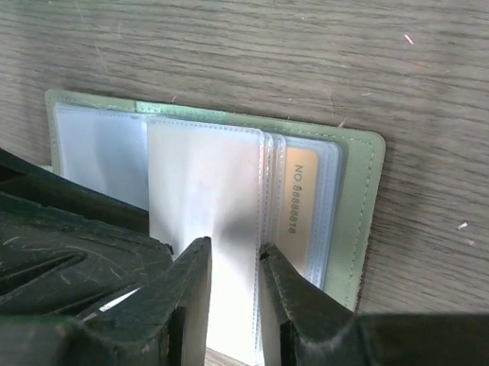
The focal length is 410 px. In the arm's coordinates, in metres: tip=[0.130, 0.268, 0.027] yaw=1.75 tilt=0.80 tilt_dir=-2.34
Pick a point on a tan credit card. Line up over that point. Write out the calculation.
Tan credit card: pixel (300, 157)
Where the gripper would land: (246, 244)
Offset right in the image ~ 0.021 m
Offset up in the image ~ 0.035 m
Image right, in the arm's axes = (cos(yaw), sin(yaw)) = (cos(1.75), sin(1.75)) = (-0.178, 0.984)
Image up, in the arm's axes = (-sin(yaw), cos(yaw)) = (-0.984, -0.178)
Move = offset right * image right + offset up * image up = 0.021 * (-0.178, 0.984) + 0.035 * (-0.984, -0.178) = (-0.038, 0.014) m
Target = tip + move = (0.130, 0.268) + (-0.038, 0.014) = (0.092, 0.282) m
Length of the move = sqrt((-0.038)**2 + 0.014**2) = 0.040 m
Lined up to begin with (within 0.02 m)? 0.040 >= 0.02, so no
